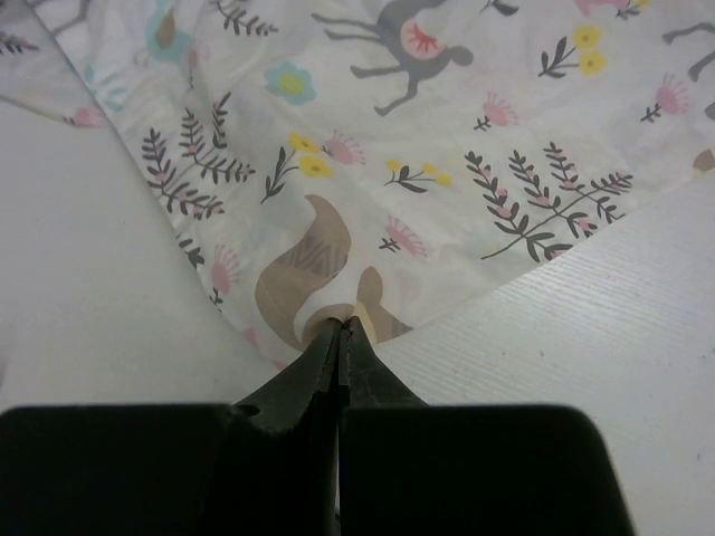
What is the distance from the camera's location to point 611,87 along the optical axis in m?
0.257

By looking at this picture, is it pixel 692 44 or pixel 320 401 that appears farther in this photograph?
pixel 692 44

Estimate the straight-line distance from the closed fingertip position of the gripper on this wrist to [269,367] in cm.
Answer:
12.3

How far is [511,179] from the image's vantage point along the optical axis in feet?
0.820

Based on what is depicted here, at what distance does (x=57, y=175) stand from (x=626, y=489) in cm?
38.1

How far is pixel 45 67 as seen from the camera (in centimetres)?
28.1

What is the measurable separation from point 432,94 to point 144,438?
0.262 meters

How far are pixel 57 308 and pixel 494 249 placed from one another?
0.263m

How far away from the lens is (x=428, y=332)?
253mm

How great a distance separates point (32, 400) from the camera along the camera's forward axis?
264mm

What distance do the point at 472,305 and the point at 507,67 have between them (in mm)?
143

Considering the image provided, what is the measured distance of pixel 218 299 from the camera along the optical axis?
0.808 feet

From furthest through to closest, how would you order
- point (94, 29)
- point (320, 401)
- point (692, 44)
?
point (94, 29)
point (692, 44)
point (320, 401)

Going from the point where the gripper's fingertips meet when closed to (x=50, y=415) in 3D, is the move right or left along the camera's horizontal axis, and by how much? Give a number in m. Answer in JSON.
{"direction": "left", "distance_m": 0.019}

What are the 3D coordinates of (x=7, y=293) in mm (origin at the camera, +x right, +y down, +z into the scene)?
(-218, 13, 270)

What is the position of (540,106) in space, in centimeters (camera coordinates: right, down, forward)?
(10.6, -9.7, 25.7)

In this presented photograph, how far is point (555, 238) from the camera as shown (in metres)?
0.246

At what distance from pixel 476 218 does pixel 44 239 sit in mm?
262

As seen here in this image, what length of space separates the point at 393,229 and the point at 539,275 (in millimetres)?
88

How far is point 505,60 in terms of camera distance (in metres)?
0.260

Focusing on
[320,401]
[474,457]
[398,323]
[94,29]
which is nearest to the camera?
[474,457]

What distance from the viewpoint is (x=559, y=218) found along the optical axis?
0.247m

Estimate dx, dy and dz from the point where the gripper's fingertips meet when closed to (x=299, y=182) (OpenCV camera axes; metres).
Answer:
(-0.025, -0.065, 0.078)

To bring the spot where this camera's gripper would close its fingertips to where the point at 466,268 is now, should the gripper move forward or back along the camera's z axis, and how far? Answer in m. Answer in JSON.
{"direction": "forward", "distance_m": 0.093}

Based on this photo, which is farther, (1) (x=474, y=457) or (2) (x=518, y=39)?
(2) (x=518, y=39)

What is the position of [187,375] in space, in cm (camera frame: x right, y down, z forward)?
(-10.2, 6.2, 25.9)
